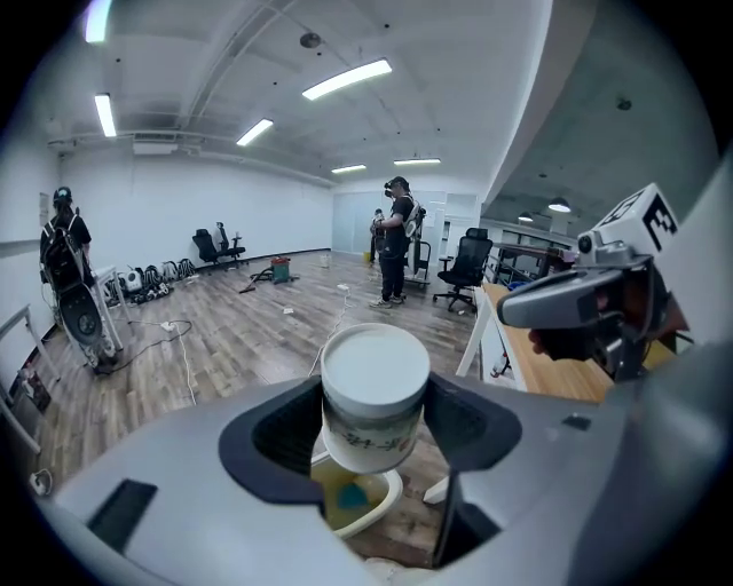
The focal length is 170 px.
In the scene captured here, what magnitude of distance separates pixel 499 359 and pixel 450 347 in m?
0.53

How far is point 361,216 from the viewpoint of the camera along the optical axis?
599.1 cm

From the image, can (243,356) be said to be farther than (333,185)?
No

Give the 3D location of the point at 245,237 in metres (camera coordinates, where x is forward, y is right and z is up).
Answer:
(4.106, -3.444, 1.524)

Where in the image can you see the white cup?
[372,430]

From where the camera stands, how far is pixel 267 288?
2533mm

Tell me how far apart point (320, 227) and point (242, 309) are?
5.28m

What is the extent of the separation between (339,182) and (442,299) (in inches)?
230.71

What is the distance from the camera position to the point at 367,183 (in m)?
5.55

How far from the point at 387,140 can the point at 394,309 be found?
4.83 metres

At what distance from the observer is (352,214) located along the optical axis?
20.052 feet

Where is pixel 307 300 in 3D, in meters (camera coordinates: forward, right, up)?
(2.263, -0.838, -0.114)

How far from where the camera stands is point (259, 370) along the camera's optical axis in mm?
1068

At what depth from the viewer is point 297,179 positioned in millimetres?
4945

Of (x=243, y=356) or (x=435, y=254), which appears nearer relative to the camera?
(x=243, y=356)

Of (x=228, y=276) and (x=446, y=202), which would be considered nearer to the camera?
(x=228, y=276)

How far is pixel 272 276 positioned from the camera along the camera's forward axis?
9.889 feet

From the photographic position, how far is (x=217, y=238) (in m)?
3.44
